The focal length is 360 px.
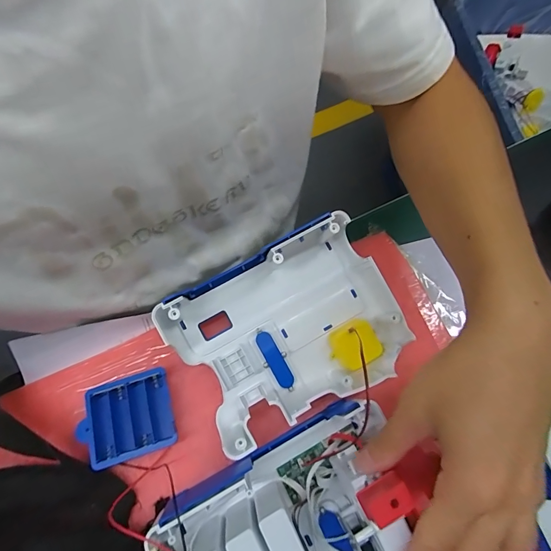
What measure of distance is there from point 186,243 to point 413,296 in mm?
228

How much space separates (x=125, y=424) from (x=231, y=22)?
11.73 inches

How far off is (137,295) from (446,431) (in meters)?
0.27

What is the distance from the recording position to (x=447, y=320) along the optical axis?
1.180 ft

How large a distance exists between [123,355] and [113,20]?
26.7cm

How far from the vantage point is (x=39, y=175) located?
0.18 m

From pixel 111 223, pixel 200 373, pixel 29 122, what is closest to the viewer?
pixel 29 122

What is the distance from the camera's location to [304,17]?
0.21 m

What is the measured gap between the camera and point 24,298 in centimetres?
25.5

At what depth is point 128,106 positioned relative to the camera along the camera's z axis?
0.595ft

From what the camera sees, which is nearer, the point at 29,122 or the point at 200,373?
the point at 29,122

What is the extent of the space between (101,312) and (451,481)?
0.29m

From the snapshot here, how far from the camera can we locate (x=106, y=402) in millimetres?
306

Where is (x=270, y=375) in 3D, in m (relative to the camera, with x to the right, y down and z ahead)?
(-0.005, 0.088, 0.317)

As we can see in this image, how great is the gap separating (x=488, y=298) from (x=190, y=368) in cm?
24.8

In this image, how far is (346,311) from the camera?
0.34 metres

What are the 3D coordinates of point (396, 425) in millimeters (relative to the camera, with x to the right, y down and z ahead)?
(71, 88, 210)

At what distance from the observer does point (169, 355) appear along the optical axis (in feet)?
1.10

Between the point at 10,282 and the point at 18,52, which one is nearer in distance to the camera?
the point at 18,52

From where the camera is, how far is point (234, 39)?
19.8 centimetres

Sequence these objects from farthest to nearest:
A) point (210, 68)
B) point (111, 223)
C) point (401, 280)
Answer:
point (401, 280)
point (111, 223)
point (210, 68)

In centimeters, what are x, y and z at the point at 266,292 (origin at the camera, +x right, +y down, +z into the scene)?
(-0.8, 1.6, 33.2)

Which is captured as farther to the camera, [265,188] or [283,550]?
[265,188]
